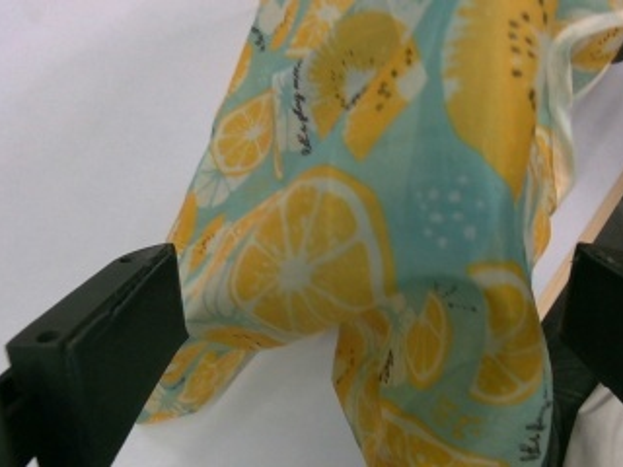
At which pixel can you see any cloth, and how far away, in inches? (Use "N/A" if it's out of view.)
Answer: 386,195, 3.2 in
